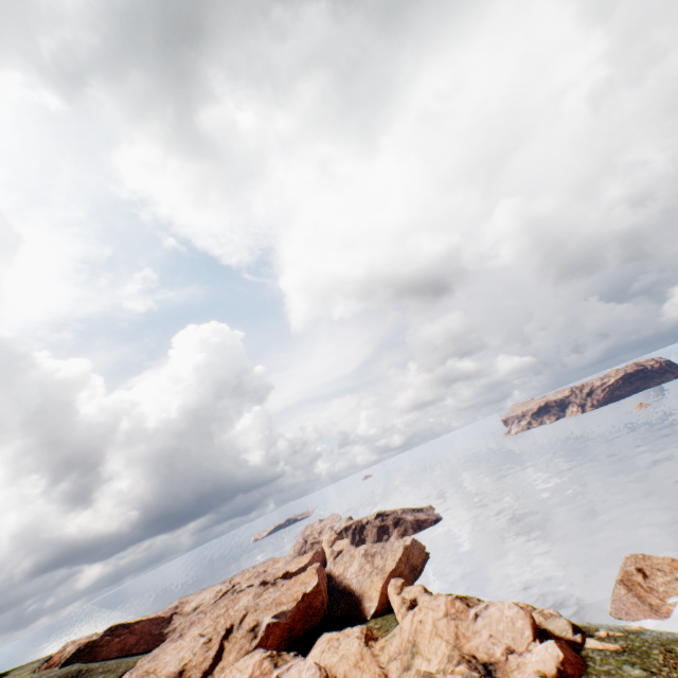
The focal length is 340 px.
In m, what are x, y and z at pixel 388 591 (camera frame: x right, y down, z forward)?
(9.92, 50.87, 68.25)

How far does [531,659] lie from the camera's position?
35656mm

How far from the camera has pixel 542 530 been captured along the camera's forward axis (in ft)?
251

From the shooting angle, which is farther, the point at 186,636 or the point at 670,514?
the point at 186,636

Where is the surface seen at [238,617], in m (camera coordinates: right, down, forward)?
(-19.64, 54.55, 66.50)

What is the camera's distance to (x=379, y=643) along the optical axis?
158ft

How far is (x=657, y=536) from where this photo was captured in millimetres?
57031

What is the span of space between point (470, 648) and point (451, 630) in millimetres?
3390

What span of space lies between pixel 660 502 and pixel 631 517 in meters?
6.87

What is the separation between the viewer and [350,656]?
4525 cm

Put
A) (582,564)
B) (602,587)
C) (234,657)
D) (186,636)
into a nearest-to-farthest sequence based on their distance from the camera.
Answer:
(602,587), (234,657), (582,564), (186,636)

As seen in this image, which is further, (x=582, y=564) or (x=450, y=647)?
(x=582, y=564)

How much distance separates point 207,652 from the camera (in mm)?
59156

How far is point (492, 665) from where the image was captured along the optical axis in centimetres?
3612

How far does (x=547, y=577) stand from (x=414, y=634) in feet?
98.4

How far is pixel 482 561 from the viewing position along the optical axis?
243 ft

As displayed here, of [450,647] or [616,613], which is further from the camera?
[616,613]

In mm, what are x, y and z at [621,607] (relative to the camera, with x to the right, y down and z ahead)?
(37060, 35252, 44500)

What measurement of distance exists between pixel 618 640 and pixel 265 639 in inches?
1951

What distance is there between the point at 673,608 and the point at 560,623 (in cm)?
1393

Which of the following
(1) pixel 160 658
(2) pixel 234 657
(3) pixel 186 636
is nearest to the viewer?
(2) pixel 234 657

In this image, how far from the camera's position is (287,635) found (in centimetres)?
6100

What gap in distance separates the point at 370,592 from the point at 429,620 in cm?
3254
